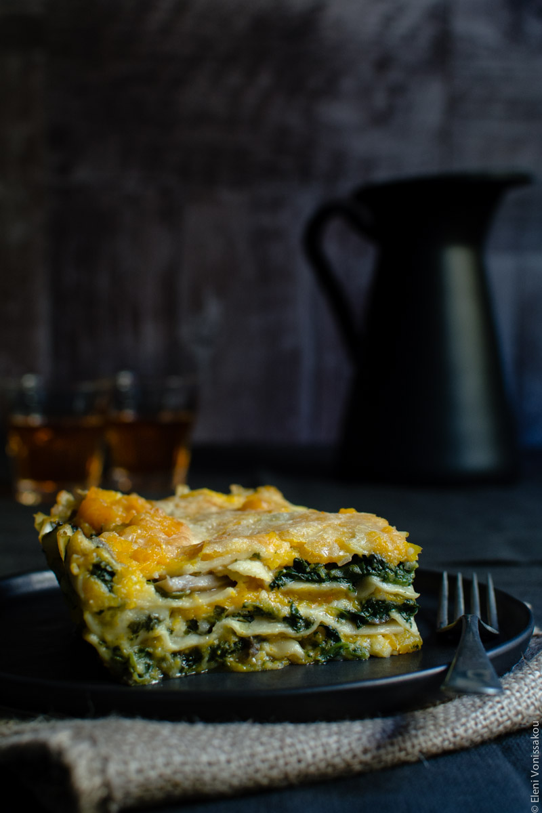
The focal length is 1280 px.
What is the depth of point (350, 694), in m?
0.43
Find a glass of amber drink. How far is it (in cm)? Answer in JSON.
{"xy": [54, 435], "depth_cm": 80.3}
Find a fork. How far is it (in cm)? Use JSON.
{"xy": [471, 642], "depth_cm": 44.7}
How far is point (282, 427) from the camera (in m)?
1.19
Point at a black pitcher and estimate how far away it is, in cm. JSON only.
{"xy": [423, 333], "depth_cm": 83.7}
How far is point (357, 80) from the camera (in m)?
1.15
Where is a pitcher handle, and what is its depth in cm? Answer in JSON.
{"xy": [326, 268], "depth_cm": 87.9}
